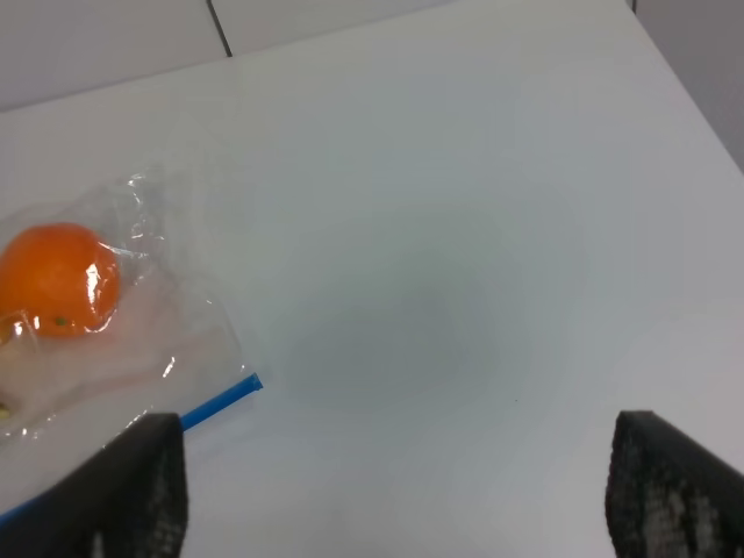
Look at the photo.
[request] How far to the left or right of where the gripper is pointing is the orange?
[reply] left: 8.2 inches
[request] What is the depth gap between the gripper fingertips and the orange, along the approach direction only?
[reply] 13.2 inches
